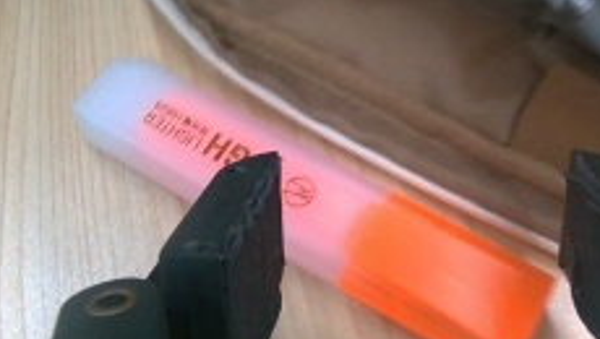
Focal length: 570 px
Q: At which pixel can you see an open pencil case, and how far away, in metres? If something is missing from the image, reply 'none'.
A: <371, 69>, 0.141m
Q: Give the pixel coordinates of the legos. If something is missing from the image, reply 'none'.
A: none
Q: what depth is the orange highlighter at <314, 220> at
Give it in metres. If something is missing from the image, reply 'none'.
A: 0.126m
